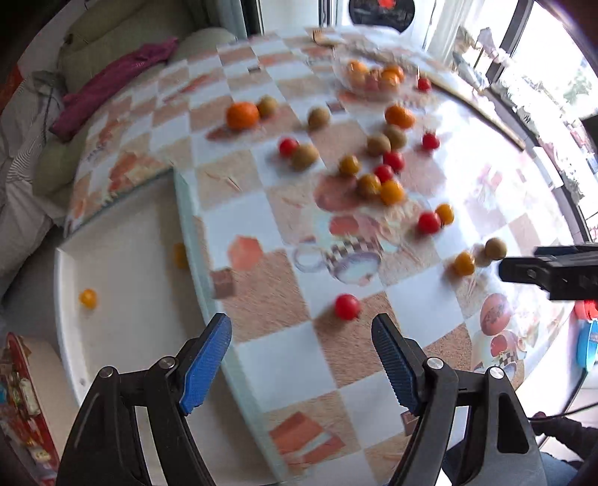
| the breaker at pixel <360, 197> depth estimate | not visible |
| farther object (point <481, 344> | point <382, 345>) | point <481, 344> |
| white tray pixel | <123, 262> |
